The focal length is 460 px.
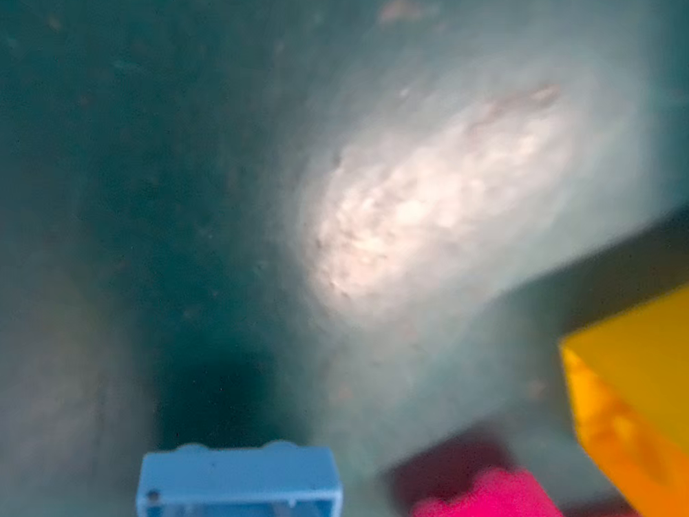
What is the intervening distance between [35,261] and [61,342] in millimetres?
16

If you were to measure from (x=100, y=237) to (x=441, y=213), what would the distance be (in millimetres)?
59

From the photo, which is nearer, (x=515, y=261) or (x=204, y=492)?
(x=204, y=492)

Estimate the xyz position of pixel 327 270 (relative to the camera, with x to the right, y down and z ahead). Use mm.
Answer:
(-4, 2, 86)

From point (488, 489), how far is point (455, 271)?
0.053 metres

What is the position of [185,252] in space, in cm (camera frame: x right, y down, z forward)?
(-2.8, -0.1, 7.7)

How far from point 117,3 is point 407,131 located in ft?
0.155

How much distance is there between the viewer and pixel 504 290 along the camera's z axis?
0.321ft

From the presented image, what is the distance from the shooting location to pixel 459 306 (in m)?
0.097

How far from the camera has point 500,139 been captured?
84mm

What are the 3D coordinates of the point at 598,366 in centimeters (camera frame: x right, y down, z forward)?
(4.5, 1.9, 10.0)

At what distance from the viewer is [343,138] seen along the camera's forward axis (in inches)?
3.03

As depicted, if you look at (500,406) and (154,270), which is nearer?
(154,270)

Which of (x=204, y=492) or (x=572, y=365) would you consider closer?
(x=204, y=492)

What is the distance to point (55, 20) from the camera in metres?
0.058

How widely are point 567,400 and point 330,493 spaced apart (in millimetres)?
65

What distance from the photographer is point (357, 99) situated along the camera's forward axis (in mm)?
75

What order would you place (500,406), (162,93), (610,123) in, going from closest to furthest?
1. (162,93)
2. (610,123)
3. (500,406)

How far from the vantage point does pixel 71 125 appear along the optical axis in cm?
6.4

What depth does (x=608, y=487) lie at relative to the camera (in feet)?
0.431

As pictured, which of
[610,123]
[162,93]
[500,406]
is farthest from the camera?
[500,406]

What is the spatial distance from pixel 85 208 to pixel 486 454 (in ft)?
0.332

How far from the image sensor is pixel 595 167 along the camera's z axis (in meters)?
0.091
